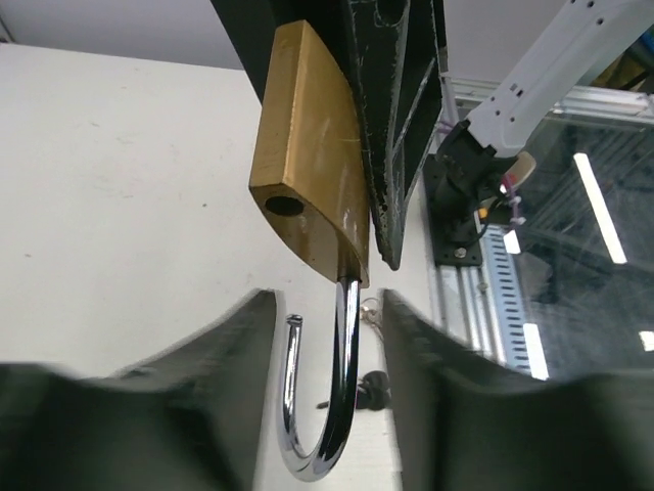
1. Find which of the surface at column 162, row 49 and the surface at column 255, row 401 lies farther from the camera.
The surface at column 162, row 49, I'd say.
2. Give the depth of the surface at column 434, row 58 relative to the camera.
Looks like 14.8 cm.
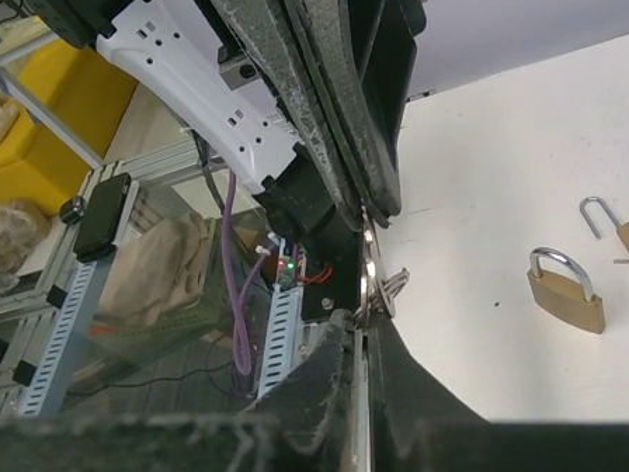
3. Find which of the surface at column 128, row 145 and the surface at column 320, row 197 lies farther from the camera.
The surface at column 128, row 145, I'd say.
4. Give the depth of the surface at column 503, row 215 relative to the camera.
Looks like 57.5 cm.
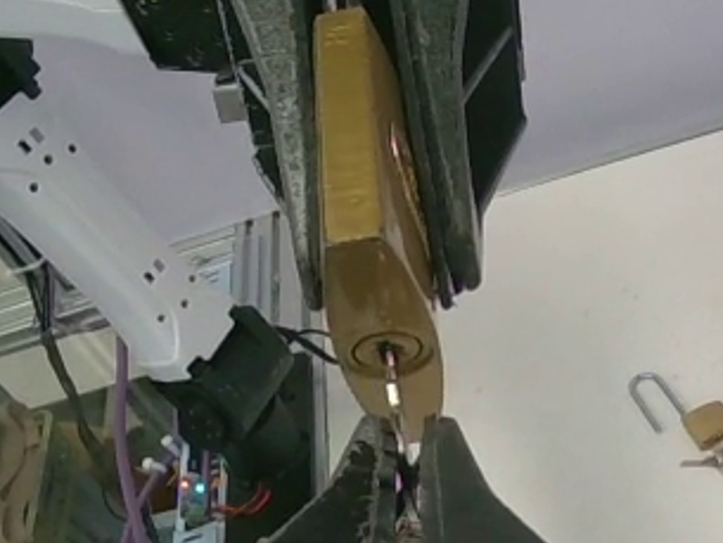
5. Find which of the surface at column 603, row 77 and the surface at column 707, row 508 lies farther from the camera.
The surface at column 603, row 77, I'd say.
6. Give the depth of the surface at column 600, row 164 relative to the camera.
Looks like 84.8 cm.
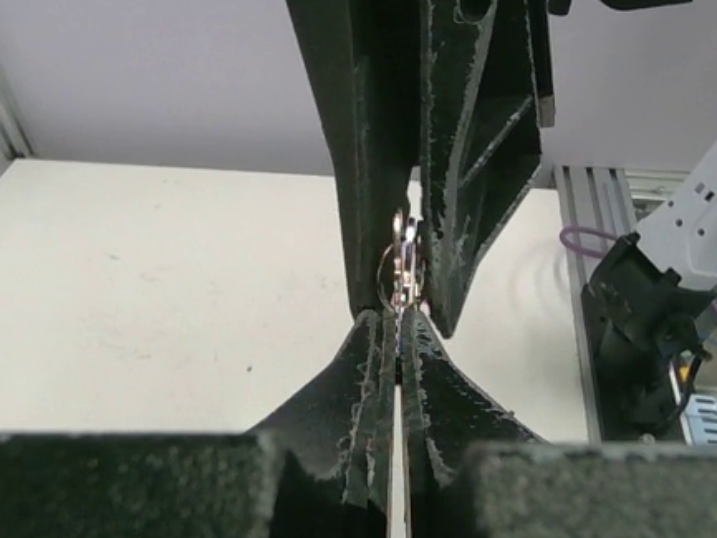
7. Find which of the surface at column 519, row 358 and the surface at column 444, row 204 lies farther from the camera.
The surface at column 519, row 358, I'd say.
8. Give the depth of the surface at column 444, row 52 relative to the camera.
Looks like 15.3 cm.
